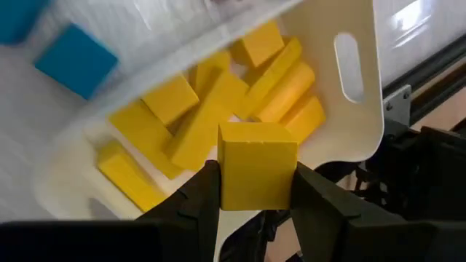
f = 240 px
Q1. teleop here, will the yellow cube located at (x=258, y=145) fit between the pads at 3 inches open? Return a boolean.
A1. True

